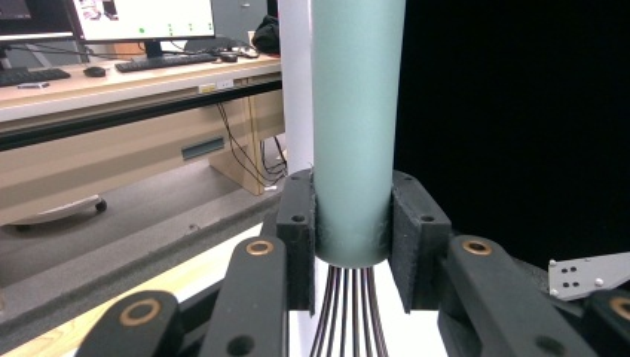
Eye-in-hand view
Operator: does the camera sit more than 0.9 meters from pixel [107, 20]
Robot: yes
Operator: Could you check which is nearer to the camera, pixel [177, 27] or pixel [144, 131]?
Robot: pixel [144, 131]
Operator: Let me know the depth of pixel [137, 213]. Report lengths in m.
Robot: 1.69
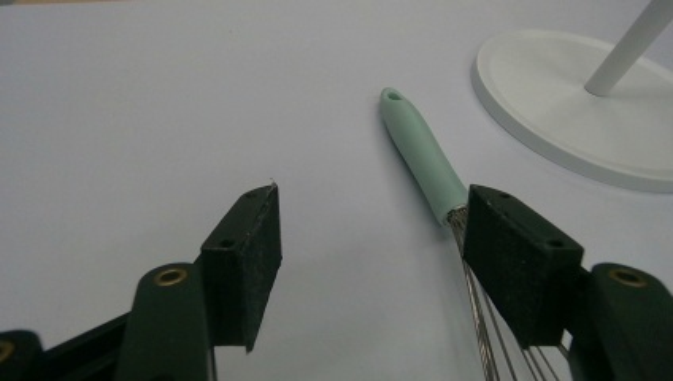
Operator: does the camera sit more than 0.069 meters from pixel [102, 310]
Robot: yes
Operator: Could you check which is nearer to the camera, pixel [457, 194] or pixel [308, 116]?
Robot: pixel [457, 194]
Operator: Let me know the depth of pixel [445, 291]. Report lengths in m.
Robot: 0.17
